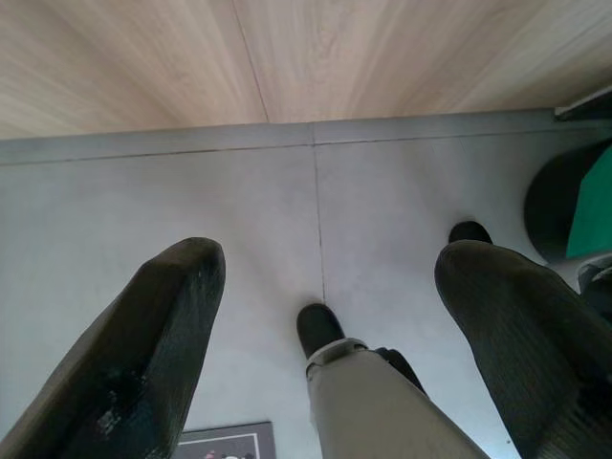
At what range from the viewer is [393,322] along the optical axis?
2.116 feet

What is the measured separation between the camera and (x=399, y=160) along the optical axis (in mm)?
647

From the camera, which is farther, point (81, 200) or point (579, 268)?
point (81, 200)

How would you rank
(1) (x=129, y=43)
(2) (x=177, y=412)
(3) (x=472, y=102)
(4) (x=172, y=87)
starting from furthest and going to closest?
(3) (x=472, y=102) → (4) (x=172, y=87) → (1) (x=129, y=43) → (2) (x=177, y=412)

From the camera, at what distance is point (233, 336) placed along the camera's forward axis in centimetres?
63.4

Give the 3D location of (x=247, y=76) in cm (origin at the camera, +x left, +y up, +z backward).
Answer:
(6.9, 16.8, -42.5)

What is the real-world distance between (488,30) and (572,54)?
13.2cm

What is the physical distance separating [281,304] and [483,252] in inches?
22.56

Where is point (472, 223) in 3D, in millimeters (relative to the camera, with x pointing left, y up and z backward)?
(-277, 8, -649)

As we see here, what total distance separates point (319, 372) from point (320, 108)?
381mm

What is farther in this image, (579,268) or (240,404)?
(240,404)

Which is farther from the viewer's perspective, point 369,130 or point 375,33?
point 369,130

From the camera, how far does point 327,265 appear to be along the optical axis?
0.643 meters

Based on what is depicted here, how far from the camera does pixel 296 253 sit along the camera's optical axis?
25.27 inches

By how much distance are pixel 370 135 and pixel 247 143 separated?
0.206 m

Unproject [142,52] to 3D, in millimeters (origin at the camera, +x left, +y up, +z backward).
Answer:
(154, 162, -351)

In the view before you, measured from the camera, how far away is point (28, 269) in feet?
2.044

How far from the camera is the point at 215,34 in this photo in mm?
325

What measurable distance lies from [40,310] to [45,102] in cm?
34.4

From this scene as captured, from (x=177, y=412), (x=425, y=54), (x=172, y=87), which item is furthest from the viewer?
(x=172, y=87)

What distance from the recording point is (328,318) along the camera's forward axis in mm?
601

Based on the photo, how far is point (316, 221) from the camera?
64.4cm

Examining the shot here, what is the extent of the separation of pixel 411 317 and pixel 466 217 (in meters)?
0.195
